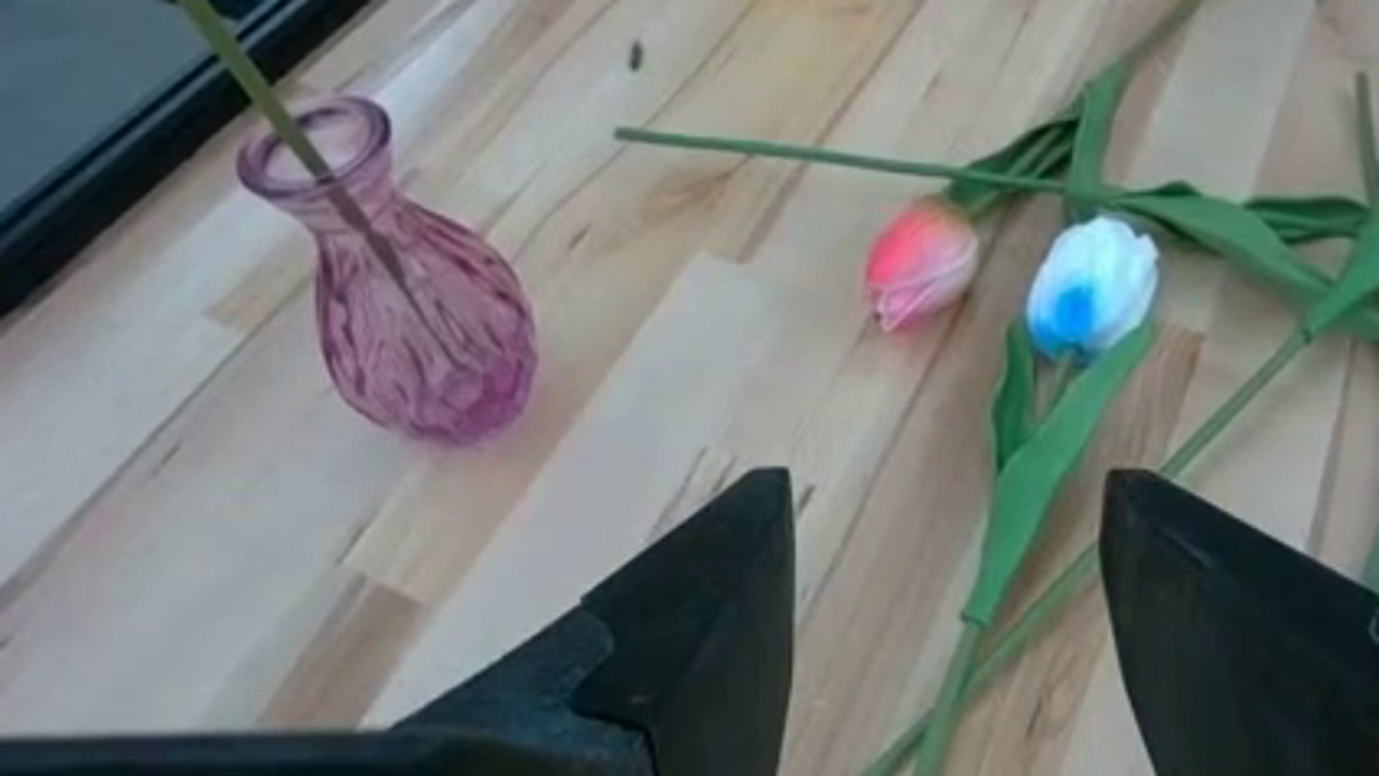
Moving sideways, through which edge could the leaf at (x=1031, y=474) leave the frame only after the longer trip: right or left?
left

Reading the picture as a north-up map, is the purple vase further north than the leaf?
yes

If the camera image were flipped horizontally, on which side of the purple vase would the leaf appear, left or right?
left

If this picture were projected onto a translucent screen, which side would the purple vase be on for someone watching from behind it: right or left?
right

